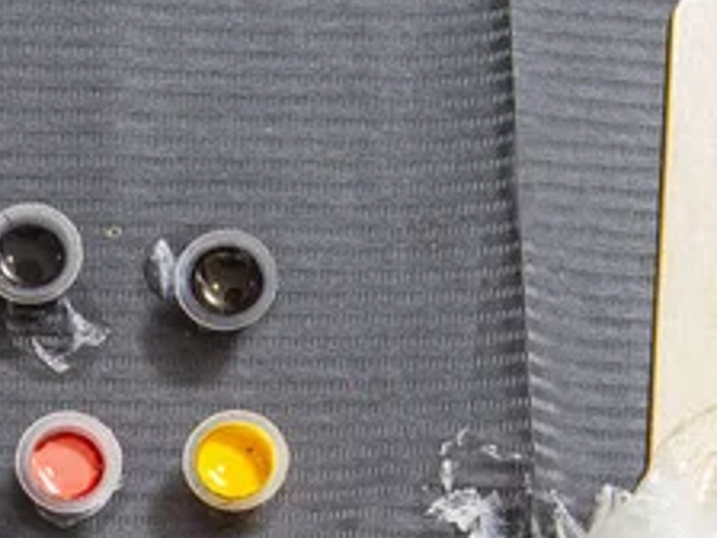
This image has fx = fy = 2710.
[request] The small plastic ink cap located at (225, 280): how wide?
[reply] 1.4 centimeters
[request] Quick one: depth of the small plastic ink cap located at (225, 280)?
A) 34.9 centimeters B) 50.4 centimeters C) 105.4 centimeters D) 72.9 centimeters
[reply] A
